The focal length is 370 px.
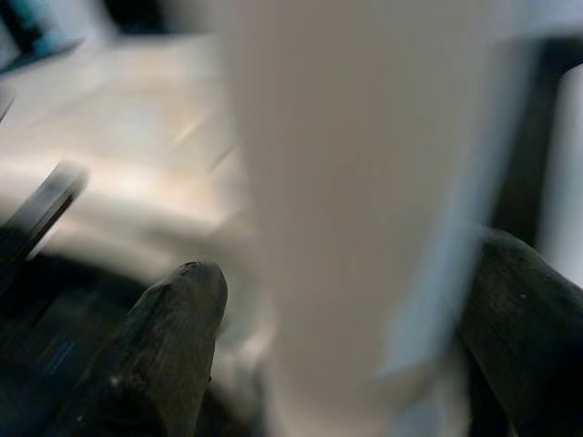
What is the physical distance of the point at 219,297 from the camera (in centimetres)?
8.9

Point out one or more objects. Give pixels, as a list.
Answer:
- leg [363, 182]

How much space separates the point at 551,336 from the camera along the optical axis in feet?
0.207

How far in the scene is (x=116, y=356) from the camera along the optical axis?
2.39 inches

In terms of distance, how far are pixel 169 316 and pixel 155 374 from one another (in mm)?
10

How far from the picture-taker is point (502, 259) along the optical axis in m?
0.077

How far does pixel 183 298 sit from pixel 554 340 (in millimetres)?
68

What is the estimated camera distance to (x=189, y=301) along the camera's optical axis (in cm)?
7.5

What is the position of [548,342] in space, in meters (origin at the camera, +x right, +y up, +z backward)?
(0.044, -0.023, -0.063)

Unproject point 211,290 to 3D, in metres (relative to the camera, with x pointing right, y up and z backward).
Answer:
(-0.019, -0.018, -0.086)

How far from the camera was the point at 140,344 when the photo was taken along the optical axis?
0.062m

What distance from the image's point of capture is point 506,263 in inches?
2.99

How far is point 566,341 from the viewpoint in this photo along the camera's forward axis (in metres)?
0.061
